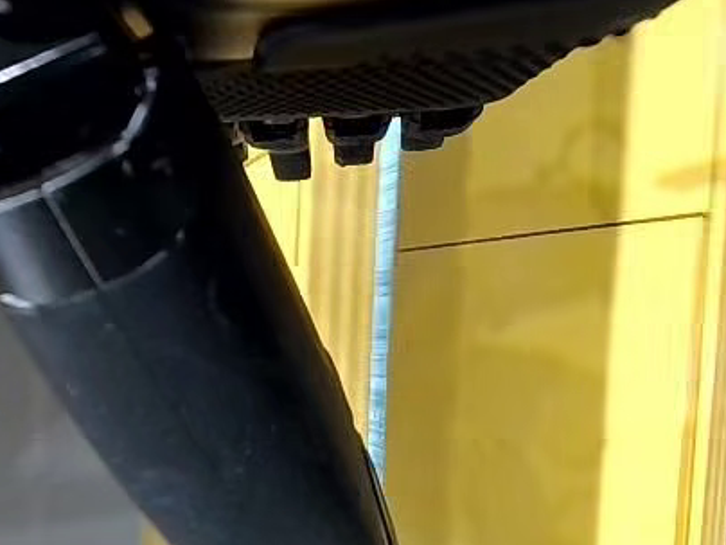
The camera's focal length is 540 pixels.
the point at (139,387) depth estimate ... 0.064 m
depth reading for the point at (408,72) ... 0.069 m
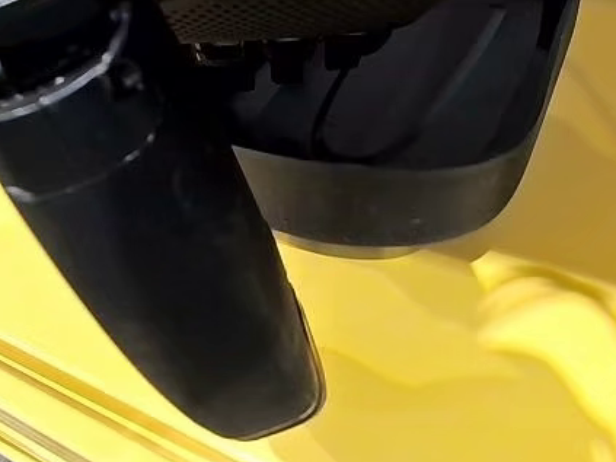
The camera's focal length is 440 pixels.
the point at (146,445) depth estimate ... 0.130 m
depth reading for the point at (332,184) ... 0.127 m
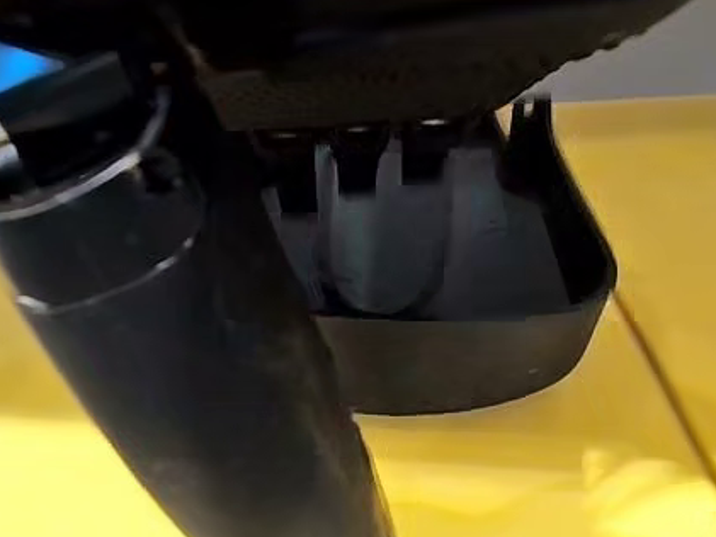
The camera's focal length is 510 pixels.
the point at (456,68) depth estimate ... 0.061 m
depth reading for the point at (75,274) ... 0.056 m
